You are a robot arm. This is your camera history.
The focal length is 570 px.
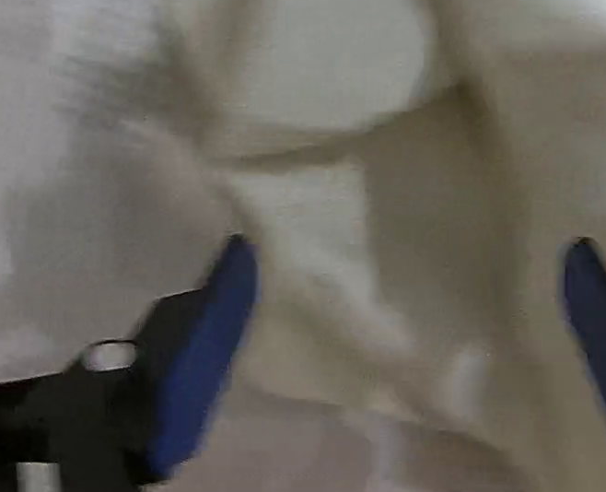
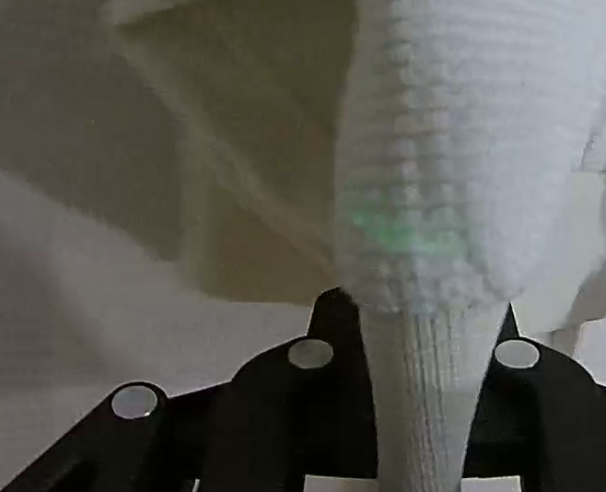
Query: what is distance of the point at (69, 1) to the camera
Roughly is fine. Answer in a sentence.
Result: In camera coordinates, the point at (69, 1) has a depth of 22 centimeters.
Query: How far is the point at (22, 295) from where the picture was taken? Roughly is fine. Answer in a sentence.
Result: The camera sees the point at (22, 295) at a depth of 25 centimeters.
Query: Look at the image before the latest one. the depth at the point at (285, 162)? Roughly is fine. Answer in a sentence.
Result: The estimated depth of the point at (285, 162) from the camera is 24 centimeters.
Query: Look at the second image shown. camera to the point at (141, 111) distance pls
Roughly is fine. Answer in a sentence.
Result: The distance between the lens and the point at (141, 111) is 24 centimeters.
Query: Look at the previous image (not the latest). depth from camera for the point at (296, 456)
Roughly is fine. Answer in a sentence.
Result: In camera coordinates, the point at (296, 456) has a depth of 28 centimeters.
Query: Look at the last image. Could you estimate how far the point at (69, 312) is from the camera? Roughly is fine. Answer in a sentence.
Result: The range from the camera to the point at (69, 312) is 26 centimeters.
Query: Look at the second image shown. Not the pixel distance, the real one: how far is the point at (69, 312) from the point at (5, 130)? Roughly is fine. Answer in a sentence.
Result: Between the point at (69, 312) and the point at (5, 130), the distance is 9 centimeters.
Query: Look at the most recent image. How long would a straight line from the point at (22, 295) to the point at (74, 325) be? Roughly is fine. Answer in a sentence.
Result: From the point at (22, 295) to the point at (74, 325) it is 3 centimeters.
